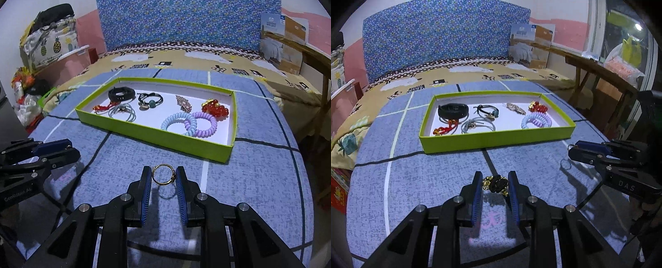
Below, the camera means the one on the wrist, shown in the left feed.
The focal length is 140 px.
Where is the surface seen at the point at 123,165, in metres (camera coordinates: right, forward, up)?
(-0.055, 0.171, -0.041)

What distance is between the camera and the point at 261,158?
16.0 cm

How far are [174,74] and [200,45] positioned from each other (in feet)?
3.39

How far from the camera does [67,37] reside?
2.219ft

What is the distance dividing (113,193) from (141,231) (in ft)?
0.19

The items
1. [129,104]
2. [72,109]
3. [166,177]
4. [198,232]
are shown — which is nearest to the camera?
[198,232]

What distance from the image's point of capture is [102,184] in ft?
0.50

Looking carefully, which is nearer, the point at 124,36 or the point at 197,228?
the point at 197,228

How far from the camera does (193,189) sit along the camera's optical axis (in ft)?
0.29

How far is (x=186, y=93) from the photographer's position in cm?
28.1

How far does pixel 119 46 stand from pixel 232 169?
5.227 ft

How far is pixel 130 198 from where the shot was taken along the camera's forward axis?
7.5 cm

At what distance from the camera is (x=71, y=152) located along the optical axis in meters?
0.14

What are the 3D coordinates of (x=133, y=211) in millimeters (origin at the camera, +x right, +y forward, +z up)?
(-18, 67, -44)

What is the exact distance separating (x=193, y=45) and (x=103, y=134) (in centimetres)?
128.7

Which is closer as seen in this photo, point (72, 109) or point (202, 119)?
point (202, 119)

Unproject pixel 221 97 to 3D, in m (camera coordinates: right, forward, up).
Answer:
(0.113, 0.254, 0.073)

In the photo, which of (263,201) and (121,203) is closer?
(121,203)

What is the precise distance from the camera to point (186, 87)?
27.5 cm

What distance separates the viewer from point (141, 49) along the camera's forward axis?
3.472 ft

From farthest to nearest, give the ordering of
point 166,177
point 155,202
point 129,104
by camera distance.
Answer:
point 129,104
point 166,177
point 155,202

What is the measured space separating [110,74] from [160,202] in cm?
47.4

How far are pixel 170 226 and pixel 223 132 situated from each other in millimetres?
153
